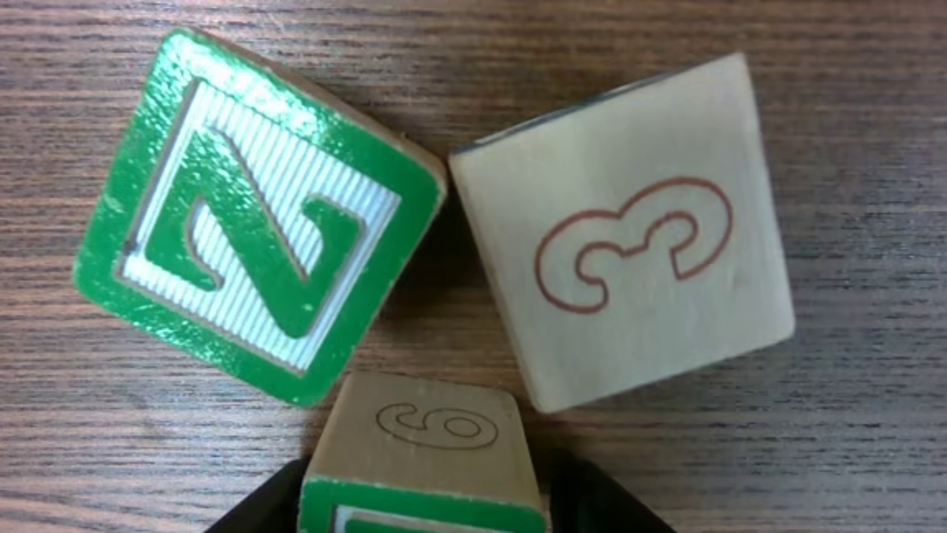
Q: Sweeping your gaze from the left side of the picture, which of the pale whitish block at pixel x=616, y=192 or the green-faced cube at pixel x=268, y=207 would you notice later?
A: the pale whitish block
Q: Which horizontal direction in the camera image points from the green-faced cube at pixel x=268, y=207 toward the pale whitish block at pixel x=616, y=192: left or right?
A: right
